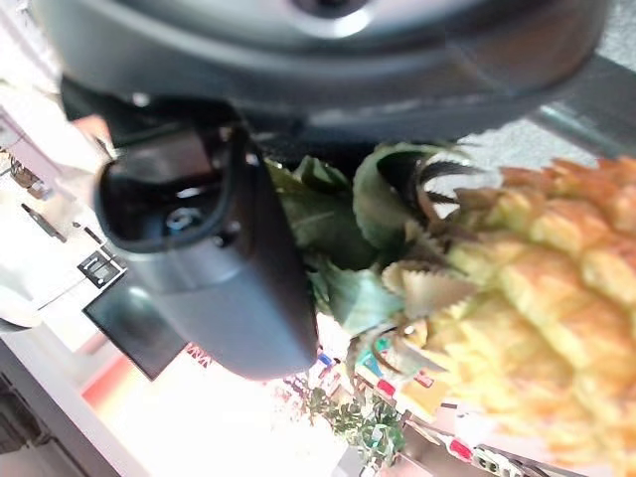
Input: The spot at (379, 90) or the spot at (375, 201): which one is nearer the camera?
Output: The spot at (379, 90)
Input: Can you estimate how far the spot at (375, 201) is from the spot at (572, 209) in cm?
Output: Roughly 6 centimetres
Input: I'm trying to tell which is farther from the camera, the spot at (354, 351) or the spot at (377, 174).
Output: The spot at (354, 351)
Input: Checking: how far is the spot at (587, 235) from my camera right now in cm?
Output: Roughly 8 centimetres
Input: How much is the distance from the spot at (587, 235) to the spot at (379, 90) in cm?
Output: Roughly 7 centimetres
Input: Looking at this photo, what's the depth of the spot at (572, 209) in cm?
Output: Roughly 8 centimetres
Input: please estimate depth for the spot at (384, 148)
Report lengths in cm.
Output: Roughly 7 centimetres
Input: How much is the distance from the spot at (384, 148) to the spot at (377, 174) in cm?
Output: Roughly 1 centimetre
